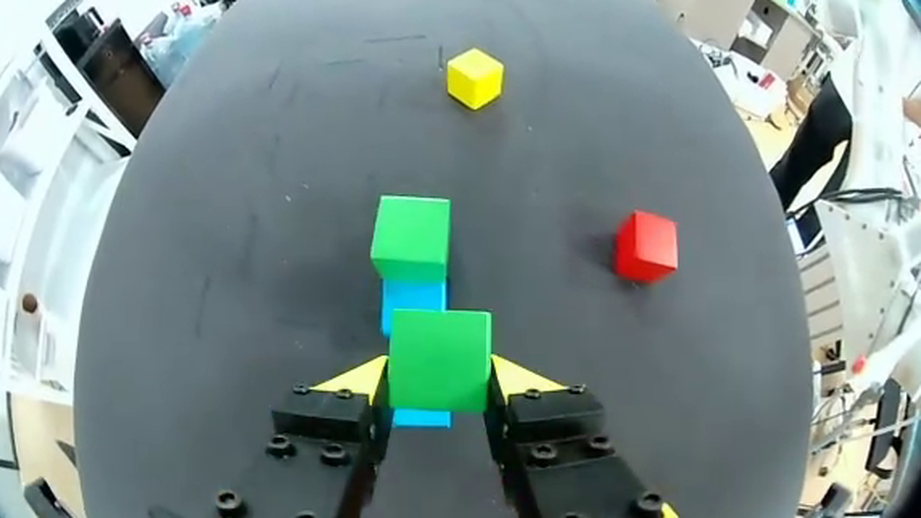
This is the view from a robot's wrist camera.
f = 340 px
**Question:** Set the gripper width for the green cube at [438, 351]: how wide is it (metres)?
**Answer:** 0.029 metres

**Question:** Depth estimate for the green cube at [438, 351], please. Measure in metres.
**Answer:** 0.092 metres

